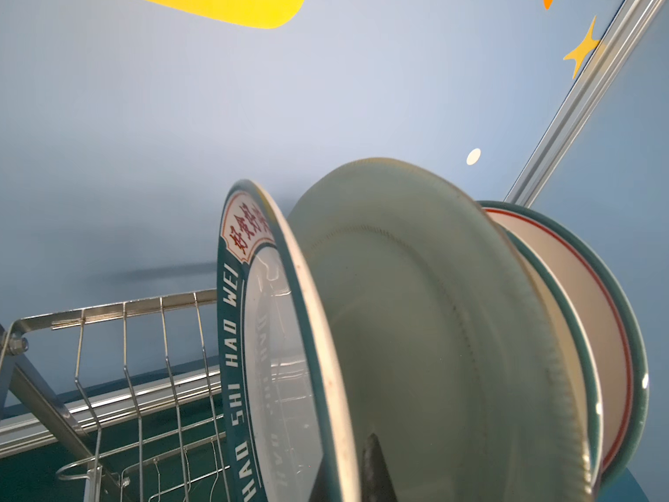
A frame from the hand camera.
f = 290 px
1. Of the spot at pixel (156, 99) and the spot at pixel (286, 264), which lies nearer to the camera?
spot at pixel (286, 264)
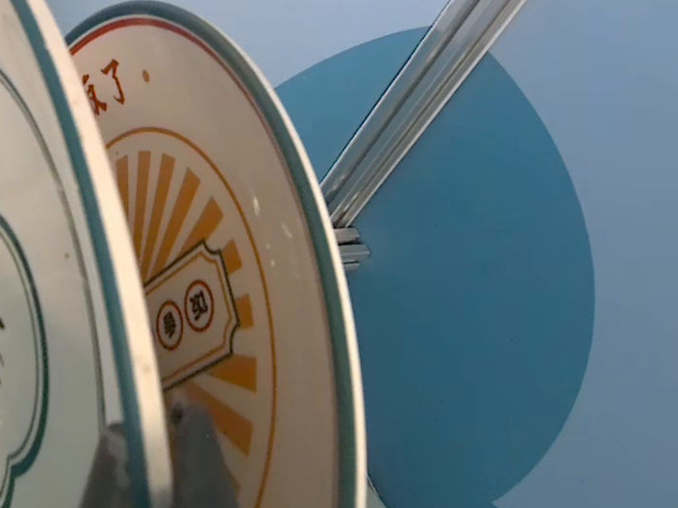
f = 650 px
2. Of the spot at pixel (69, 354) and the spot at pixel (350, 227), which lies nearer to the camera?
spot at pixel (69, 354)
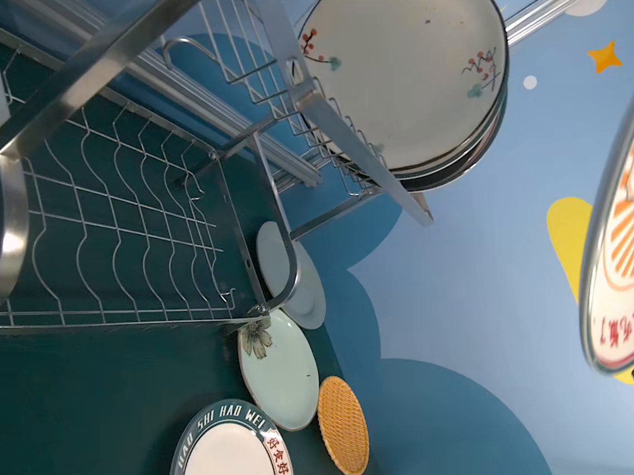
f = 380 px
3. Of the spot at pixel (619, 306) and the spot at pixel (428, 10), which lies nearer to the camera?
spot at pixel (619, 306)
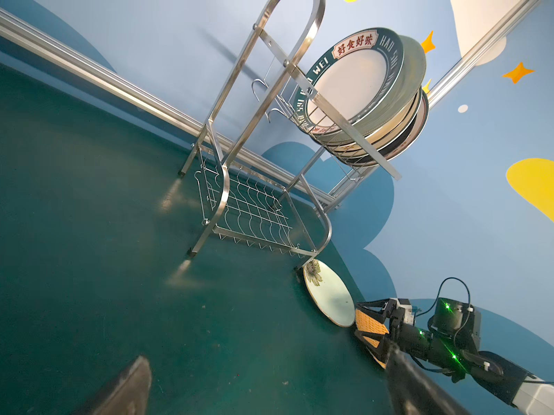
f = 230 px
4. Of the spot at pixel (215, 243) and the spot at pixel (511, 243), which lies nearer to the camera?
spot at pixel (215, 243)
